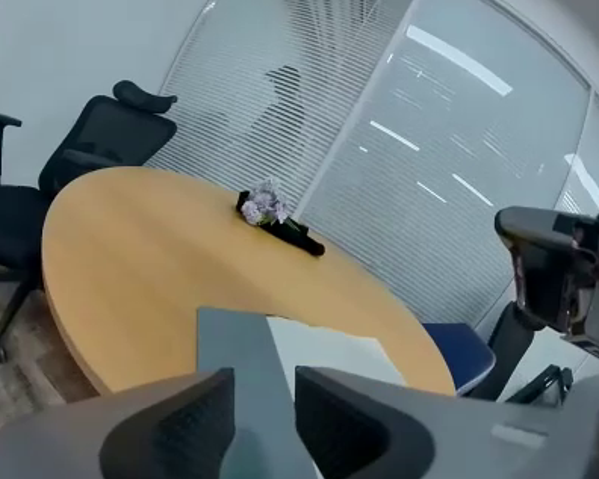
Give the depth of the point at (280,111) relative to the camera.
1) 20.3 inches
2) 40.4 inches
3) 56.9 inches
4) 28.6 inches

2

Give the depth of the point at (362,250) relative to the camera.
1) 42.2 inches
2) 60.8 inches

1

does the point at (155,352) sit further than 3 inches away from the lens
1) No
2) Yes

2

